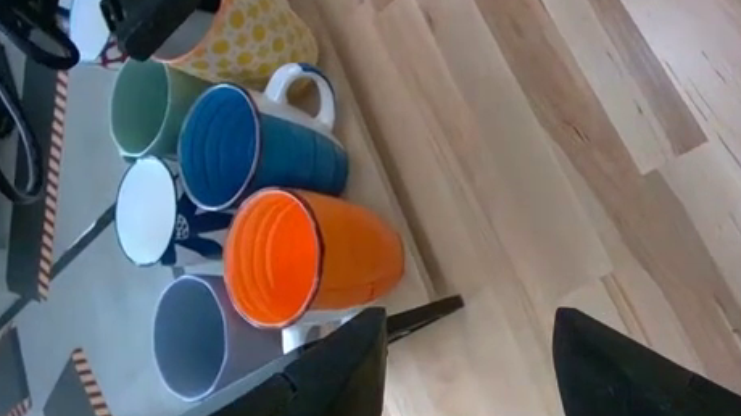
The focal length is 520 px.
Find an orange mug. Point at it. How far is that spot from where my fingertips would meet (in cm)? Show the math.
Where the fingertips would meet: at (478, 333), depth ≈ 11.0 cm
Orange mug: at (285, 252), depth ≈ 36.5 cm
Ahead = object depth − fingertip depth = 36.5 − 11.0 = 25.5 cm
Right of the fingertips ≈ -11.1 cm
Down from the fingertips ≈ -1.2 cm
Total distance = √(ahead² + right² + down²) = √(25.5² + (-11.1)² + (-1.2)²) = 27.8 cm
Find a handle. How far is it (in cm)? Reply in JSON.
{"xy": [292, 73], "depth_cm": 35.1}
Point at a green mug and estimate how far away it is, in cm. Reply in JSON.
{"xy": [157, 92], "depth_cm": 42.8}
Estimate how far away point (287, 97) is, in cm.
37.8
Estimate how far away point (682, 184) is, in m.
0.330
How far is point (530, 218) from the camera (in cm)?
38.3
